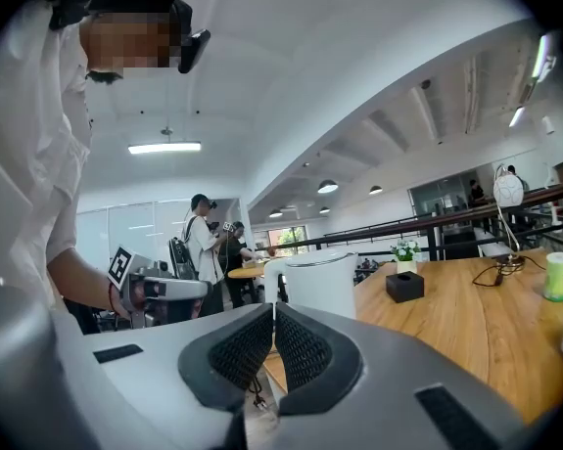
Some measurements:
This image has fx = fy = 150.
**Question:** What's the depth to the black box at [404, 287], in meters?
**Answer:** around 0.42 m

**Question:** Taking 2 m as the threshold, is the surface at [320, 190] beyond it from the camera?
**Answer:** yes

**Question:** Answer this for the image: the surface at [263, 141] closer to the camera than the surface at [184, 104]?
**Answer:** no

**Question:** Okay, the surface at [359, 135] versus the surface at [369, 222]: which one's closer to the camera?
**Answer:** the surface at [359, 135]

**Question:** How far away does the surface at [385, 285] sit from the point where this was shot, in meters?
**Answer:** around 0.60 m

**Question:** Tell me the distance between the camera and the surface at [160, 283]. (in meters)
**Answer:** around 0.16 m

